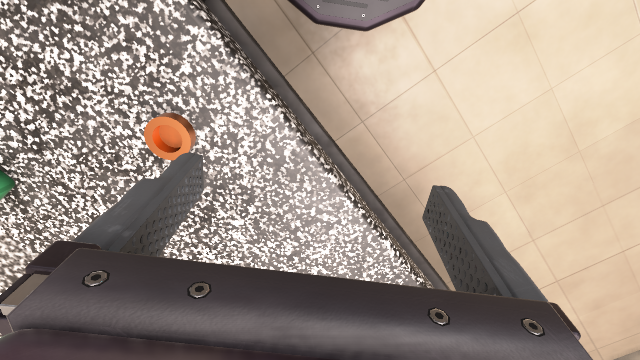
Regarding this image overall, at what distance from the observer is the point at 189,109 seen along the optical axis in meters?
0.403

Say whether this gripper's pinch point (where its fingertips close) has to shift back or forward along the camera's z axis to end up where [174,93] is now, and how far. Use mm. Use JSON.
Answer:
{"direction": "forward", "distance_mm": 230}

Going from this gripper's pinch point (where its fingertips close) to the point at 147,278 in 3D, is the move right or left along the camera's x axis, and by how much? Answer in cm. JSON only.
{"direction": "left", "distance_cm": 3.4}

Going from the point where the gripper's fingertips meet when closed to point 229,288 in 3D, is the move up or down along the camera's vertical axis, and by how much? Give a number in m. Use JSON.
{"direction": "down", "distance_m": 0.019}

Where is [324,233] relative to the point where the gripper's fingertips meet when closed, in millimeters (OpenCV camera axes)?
(8, 74, 319)

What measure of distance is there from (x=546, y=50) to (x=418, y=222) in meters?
0.770

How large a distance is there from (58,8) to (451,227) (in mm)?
449

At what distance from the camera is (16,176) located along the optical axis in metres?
0.447

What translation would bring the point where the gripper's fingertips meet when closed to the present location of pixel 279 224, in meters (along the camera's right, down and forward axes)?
(-0.057, 0.060, 0.313)

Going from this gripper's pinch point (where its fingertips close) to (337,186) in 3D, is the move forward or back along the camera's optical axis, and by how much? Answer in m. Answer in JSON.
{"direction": "forward", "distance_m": 0.285}

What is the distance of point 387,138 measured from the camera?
125.7cm

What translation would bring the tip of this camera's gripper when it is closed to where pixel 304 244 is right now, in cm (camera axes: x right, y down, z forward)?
(-2.2, 9.2, 32.9)

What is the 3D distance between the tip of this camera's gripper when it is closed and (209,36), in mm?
286

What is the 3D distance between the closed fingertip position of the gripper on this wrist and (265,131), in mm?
267

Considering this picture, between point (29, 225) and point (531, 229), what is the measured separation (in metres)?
1.651

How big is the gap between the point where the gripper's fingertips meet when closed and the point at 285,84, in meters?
0.306

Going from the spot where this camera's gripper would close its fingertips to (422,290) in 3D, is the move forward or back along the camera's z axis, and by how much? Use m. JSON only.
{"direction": "back", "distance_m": 0.087}

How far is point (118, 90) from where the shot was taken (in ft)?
1.291

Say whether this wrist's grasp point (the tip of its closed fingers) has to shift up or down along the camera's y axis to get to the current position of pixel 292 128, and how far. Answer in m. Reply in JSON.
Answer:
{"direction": "up", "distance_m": 0.068}

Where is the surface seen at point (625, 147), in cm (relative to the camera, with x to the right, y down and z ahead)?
(116.4, -12.4, 126.1)
